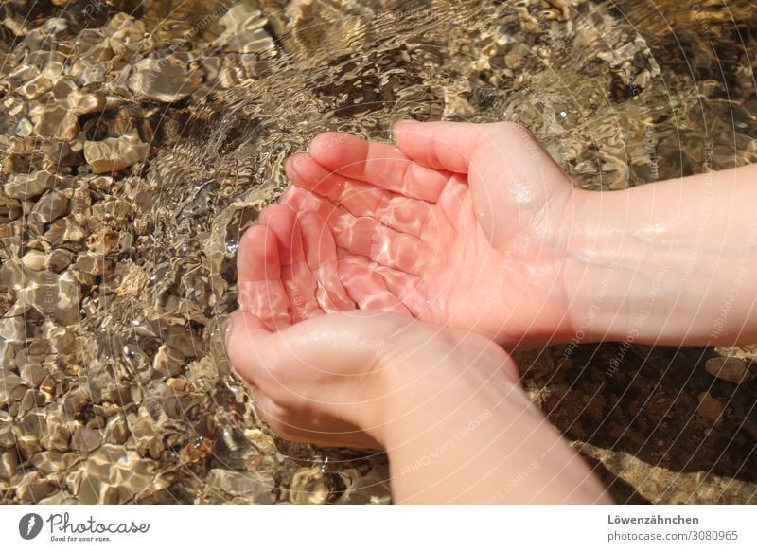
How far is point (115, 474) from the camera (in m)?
0.540
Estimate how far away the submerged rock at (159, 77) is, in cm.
59.6
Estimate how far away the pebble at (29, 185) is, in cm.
57.7
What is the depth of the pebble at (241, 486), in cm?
54.5
